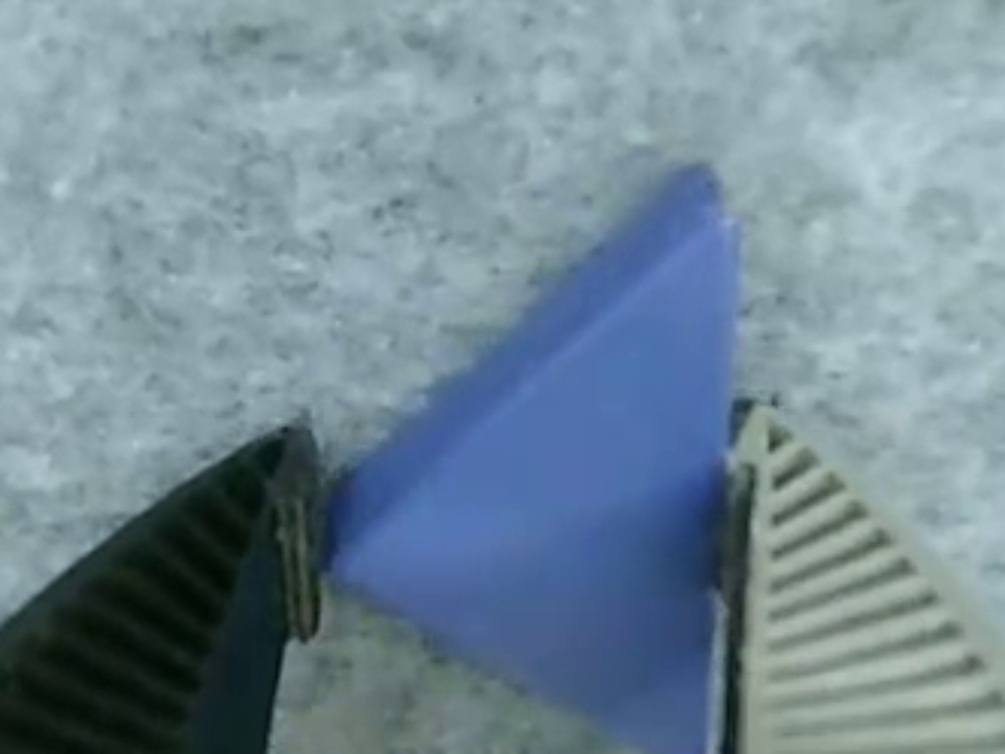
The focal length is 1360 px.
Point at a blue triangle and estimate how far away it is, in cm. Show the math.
Location: (540, 516)
Opposite edges: (377, 453), (722, 475)
Size in pixels = sqrt((722 - 377)^2 + (475 - 453)^2) = 346 px
Physical size ≈ 2.9 cm
Depth = focal length * physical size / size in pixels = 1360 * 2.9 / 346 = 11.4 cm
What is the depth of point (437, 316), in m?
0.113
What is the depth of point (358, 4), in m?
0.099
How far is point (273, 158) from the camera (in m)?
0.106
